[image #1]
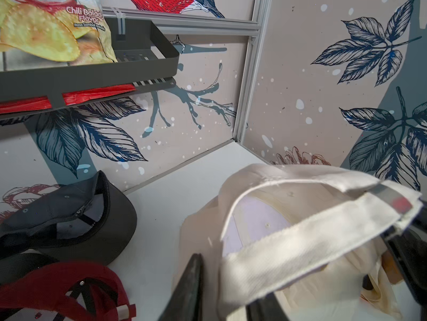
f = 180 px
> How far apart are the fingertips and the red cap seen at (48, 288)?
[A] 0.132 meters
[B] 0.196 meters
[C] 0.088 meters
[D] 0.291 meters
D
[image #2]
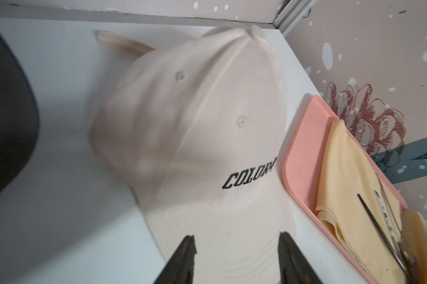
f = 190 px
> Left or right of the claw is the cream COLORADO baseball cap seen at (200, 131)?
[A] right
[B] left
B
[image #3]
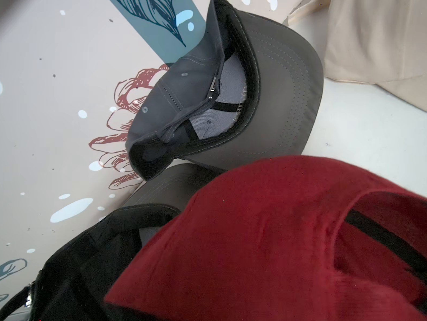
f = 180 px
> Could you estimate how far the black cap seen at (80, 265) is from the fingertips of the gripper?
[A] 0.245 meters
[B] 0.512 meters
A
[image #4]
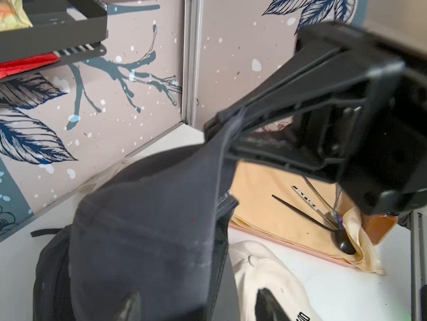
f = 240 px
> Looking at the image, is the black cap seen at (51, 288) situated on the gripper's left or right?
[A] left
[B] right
A
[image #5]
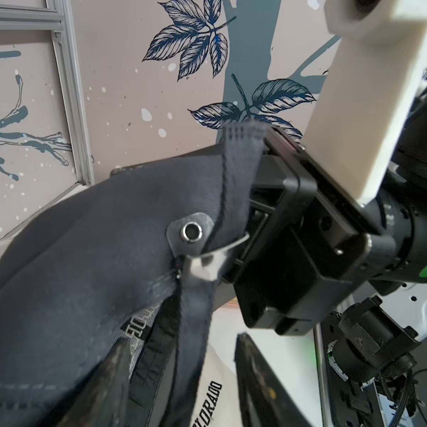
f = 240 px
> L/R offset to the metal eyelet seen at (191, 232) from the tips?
Right: 0.004 meters.
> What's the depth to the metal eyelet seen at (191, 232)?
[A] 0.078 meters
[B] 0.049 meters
A
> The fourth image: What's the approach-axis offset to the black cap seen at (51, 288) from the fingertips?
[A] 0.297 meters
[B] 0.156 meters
B
